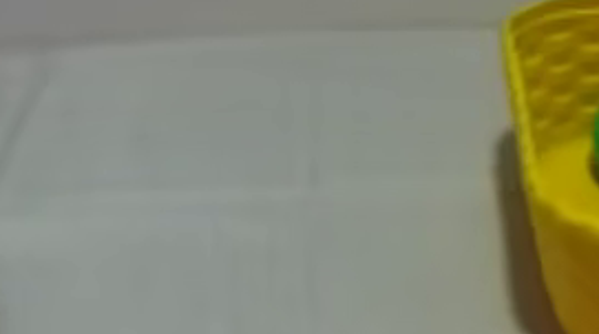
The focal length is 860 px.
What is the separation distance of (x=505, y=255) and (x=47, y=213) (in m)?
0.27

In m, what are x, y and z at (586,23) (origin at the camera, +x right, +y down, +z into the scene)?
(0.168, -0.087, 0.486)

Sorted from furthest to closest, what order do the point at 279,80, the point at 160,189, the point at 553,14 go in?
the point at 279,80 → the point at 160,189 → the point at 553,14

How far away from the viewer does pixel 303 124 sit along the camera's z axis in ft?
1.85

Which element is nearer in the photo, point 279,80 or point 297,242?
point 297,242

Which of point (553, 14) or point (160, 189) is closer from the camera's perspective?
point (553, 14)

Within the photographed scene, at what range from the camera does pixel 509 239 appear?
47.1 centimetres

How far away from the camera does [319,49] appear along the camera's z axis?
2.100 feet

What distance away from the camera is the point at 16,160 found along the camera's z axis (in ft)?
1.84

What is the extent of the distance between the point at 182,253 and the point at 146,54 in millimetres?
226

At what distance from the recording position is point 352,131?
0.56 m

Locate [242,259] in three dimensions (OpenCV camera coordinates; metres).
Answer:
(-0.032, 0.051, 0.472)

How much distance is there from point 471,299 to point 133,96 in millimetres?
295

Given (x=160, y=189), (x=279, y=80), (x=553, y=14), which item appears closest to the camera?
(x=553, y=14)

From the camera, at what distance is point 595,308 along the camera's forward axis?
370mm

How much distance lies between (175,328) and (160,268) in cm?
4.6

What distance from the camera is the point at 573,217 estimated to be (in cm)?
34.0

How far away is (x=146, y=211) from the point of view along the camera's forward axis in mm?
510

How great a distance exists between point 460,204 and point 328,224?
79mm

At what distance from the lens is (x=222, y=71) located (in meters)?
0.62

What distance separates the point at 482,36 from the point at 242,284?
11.80 inches

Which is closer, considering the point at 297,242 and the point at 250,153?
the point at 297,242

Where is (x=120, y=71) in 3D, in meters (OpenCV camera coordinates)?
(-0.135, -0.072, 0.636)
